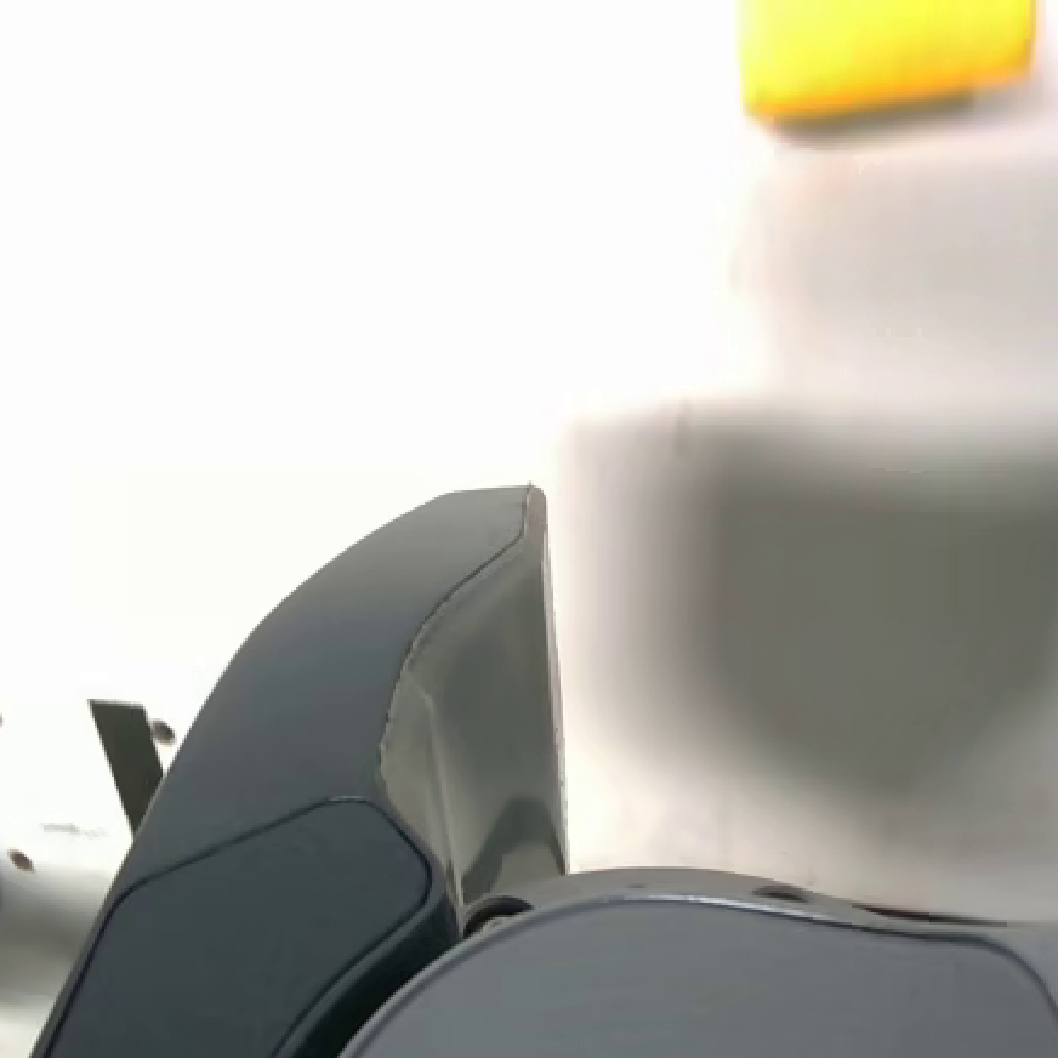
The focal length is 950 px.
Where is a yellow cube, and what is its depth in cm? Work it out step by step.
Position in the image: (818, 59)
Edges: (743, 60), (1030, 60)
Apparent span = 1030 - 743 = 287 px
Real span ≈ 4.8 cm
Distance = focal length * real span / apparent span = 950 * 4.8 / 287 = 15.9 cm
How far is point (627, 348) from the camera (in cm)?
20.5
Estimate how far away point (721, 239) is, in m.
0.19
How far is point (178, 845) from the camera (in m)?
0.07
